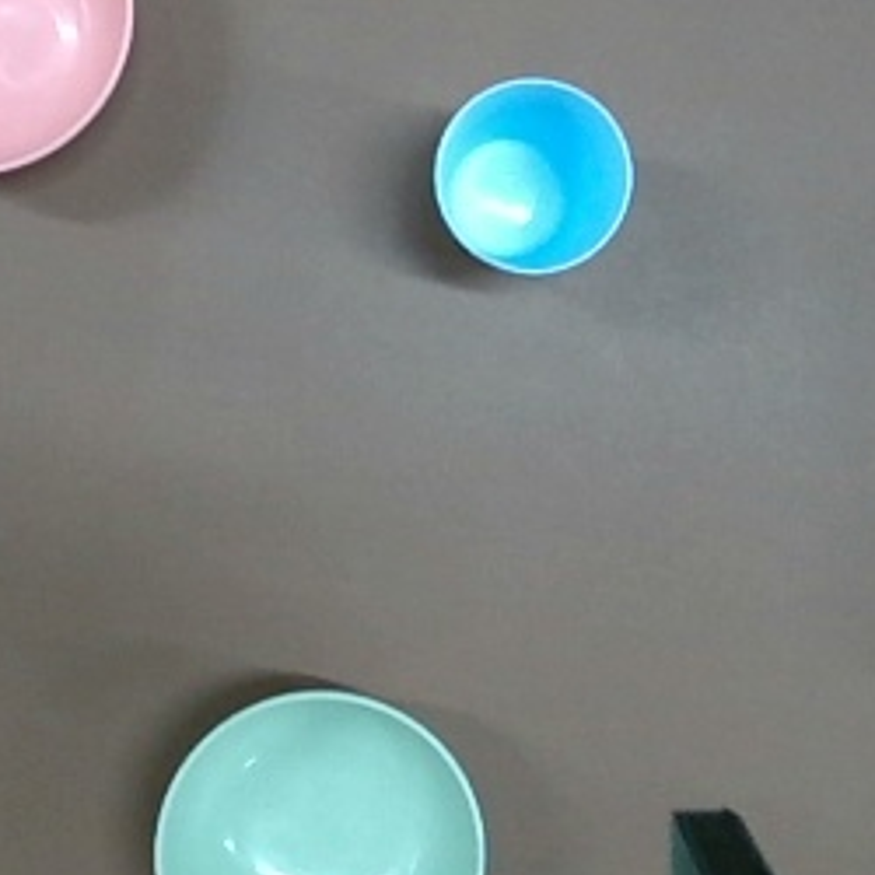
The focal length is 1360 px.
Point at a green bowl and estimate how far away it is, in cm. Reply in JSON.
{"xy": [323, 855], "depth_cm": 59.7}
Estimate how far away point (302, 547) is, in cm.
60.5
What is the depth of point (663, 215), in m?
0.609
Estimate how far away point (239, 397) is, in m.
0.605
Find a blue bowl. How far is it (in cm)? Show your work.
Location: (533, 159)
Edge pixels: (435, 176), (631, 176)
Span in pixels = 631 - 435 = 196 px
True span ≈ 8.2 cm
Depth = focal length · true span / span in pixels = 1360 · 8.2 / 196 = 56.9 cm
